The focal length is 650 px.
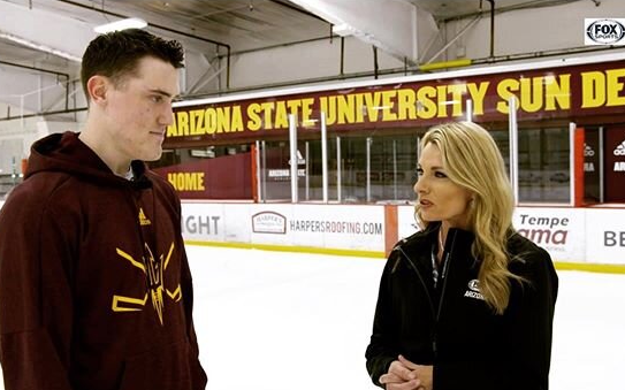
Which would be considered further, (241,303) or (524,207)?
(524,207)

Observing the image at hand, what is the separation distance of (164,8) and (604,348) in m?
12.0

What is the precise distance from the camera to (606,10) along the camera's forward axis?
12.2 metres

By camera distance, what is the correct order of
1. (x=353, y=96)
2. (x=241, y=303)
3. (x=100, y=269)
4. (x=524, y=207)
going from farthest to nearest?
(x=353, y=96) → (x=524, y=207) → (x=241, y=303) → (x=100, y=269)

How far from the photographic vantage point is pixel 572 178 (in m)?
8.94

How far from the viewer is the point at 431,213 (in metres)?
1.64

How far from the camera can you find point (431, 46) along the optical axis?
45.6 feet

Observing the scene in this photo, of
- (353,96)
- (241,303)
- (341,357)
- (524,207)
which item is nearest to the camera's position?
(341,357)

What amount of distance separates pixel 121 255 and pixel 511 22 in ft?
43.7

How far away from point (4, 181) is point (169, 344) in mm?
21951

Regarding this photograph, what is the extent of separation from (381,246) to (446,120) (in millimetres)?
2457

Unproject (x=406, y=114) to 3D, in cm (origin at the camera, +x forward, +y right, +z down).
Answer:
(1141, 166, -142)

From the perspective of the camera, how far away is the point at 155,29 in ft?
50.7

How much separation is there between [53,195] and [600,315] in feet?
18.0

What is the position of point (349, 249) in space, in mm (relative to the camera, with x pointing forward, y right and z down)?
(10600, 603, 886)

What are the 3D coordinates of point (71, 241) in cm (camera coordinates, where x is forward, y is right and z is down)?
(131, -49, 9)

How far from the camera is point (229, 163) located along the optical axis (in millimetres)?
14014

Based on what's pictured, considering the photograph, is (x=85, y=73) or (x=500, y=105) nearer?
(x=85, y=73)

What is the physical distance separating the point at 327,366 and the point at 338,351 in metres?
0.40

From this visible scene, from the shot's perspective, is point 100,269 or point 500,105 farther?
point 500,105

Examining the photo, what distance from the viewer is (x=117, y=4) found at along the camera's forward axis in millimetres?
13429

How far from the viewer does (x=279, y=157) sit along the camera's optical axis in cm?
1286

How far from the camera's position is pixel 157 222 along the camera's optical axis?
1.57 metres
